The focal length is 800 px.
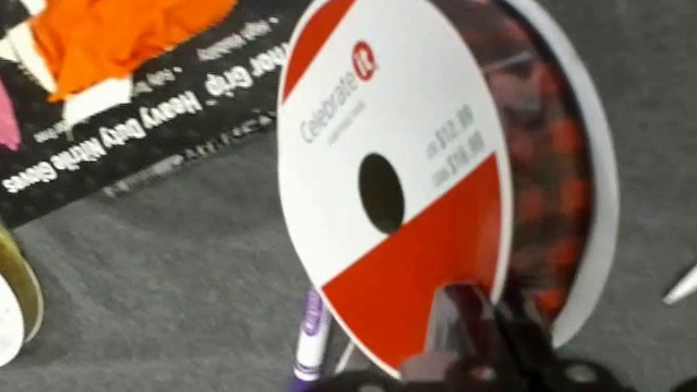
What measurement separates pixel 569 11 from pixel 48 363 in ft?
1.229

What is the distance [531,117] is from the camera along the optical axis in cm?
16.1

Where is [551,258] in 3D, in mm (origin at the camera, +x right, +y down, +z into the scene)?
(42, 13, 165)

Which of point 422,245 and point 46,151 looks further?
point 46,151

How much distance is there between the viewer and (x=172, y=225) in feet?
1.417

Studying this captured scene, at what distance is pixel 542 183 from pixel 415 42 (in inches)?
1.62

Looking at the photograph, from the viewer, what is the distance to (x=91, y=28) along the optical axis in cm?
32.3

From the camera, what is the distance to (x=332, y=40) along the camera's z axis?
20.1 cm

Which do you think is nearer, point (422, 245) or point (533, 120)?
point (533, 120)

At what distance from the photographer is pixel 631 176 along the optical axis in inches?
14.38

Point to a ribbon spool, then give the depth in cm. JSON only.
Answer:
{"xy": [348, 98], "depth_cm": 20.0}

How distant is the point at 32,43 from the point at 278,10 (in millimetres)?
108

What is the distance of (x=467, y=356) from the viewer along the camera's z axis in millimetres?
134

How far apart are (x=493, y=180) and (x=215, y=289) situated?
31.0 cm

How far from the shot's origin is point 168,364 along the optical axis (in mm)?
479

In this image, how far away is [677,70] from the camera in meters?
0.340

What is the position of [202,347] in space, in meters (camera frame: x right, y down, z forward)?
(-0.086, 0.090, 0.466)

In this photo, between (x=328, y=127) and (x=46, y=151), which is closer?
(x=328, y=127)
